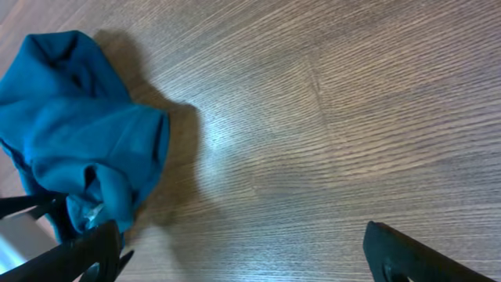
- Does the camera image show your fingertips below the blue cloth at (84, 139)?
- Yes.
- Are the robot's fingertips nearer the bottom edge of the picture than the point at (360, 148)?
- Yes.
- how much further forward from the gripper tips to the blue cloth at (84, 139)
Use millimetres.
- 141 millimetres.
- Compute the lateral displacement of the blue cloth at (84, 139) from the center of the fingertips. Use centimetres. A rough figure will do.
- Left by 15 centimetres.
